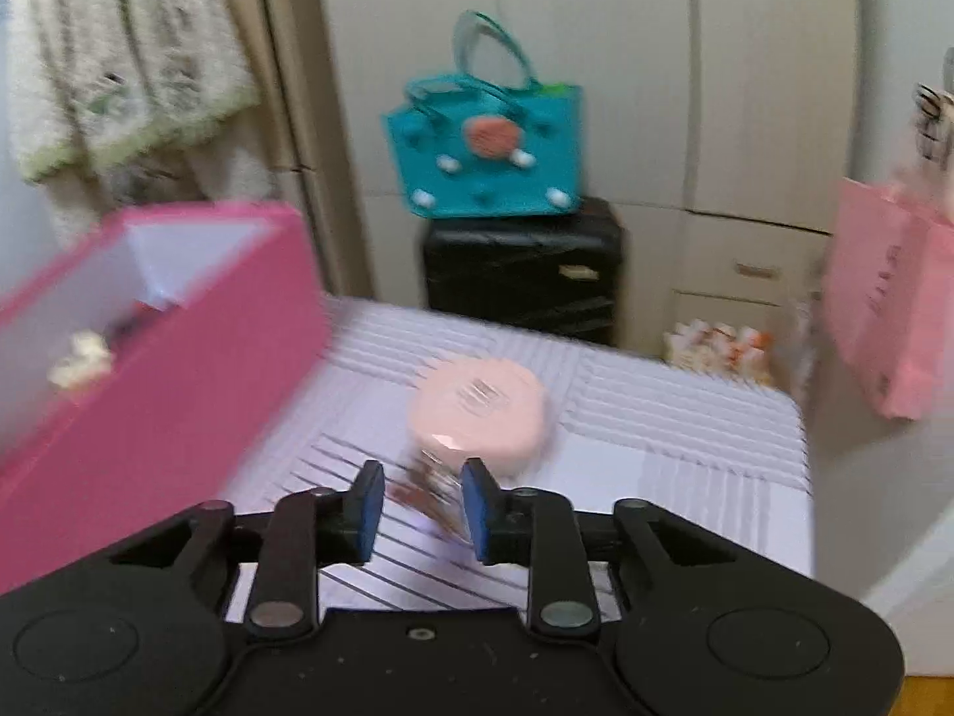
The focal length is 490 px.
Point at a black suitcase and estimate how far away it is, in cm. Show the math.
Location: (523, 269)
Opposite edges: (420, 252), (623, 274)
Size in pixels = sqrt((623 - 420)^2 + (274 - 252)^2) = 204 px
True size ≈ 34.8 cm
Depth = focal length * true size / size in pixels = 490 * 34.8 / 204 = 83.6 cm
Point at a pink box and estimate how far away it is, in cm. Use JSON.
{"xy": [123, 394], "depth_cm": 19.3}
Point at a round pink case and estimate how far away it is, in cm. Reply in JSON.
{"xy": [477, 417], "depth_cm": 24.6}
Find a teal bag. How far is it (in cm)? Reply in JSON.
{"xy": [487, 150], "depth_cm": 70.8}
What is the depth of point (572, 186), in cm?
73.8
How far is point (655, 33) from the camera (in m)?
0.643
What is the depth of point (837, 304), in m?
0.585
